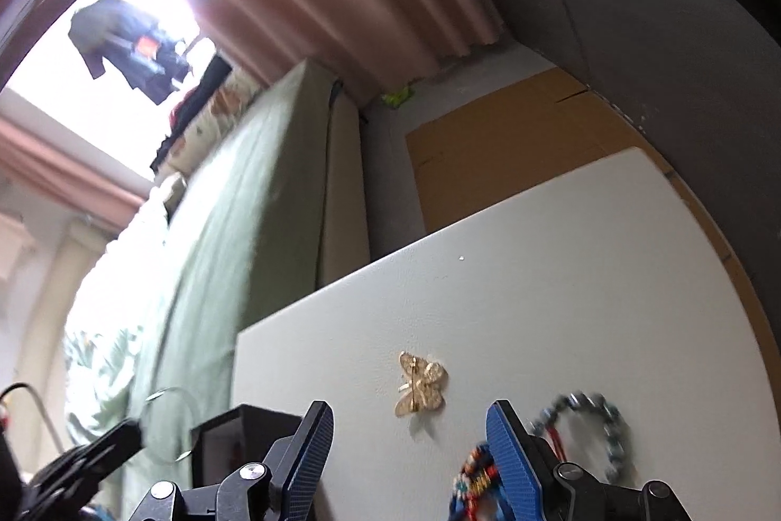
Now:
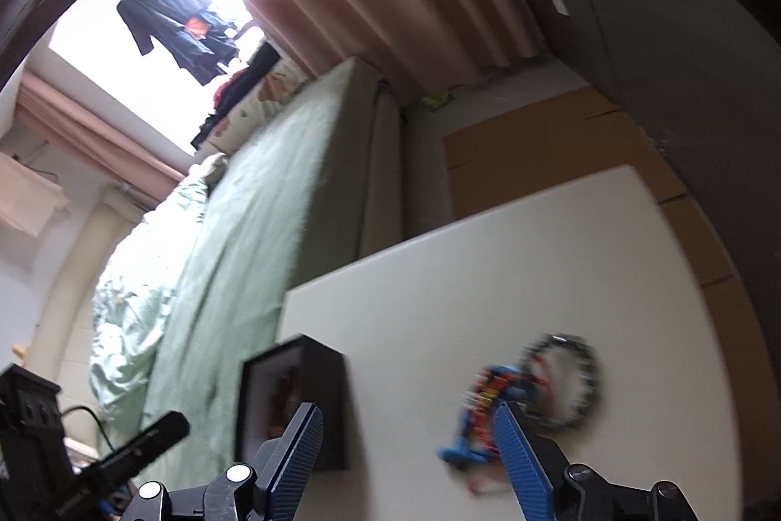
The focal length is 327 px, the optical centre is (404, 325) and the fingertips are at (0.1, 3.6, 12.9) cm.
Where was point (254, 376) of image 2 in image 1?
[206, 443]
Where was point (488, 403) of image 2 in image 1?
[481, 492]
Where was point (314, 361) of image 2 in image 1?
[260, 432]
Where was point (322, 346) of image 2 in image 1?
[267, 412]
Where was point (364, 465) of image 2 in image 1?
out of view
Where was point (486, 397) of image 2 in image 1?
[479, 484]
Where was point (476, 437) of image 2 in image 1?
out of view
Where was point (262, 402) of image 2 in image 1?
[218, 468]
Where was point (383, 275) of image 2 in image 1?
[347, 303]
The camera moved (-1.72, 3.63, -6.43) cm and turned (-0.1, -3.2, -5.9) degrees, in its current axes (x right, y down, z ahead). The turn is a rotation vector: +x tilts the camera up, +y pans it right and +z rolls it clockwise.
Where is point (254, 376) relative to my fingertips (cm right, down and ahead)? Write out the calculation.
Match in image 1: (206, 443)
Lens distortion: too large to triangulate
Depth by eye ≈ 32.4 cm
Right of the camera ≈ -16.2 cm
Down from the camera ≈ 5.5 cm
Offset = (right, down, depth) − fingertips = (-16.2, 5.5, 32.4) − (0.1, 3.6, 12.9) = (-16.3, 1.9, 19.5) cm
Is that point where the fingertips would close? no
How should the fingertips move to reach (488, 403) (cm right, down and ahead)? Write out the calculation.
Match in image 1: (481, 492)
Lens distortion: too large to triangulate
Depth by eye ≈ 21.0 cm
Right of the camera ≈ 5.7 cm
Down from the camera ≈ 5.2 cm
Offset = (right, down, depth) − fingertips = (5.7, 5.2, 21.0) − (0.1, 3.6, 12.9) = (5.6, 1.6, 8.1) cm
Is that point where the fingertips would close? no
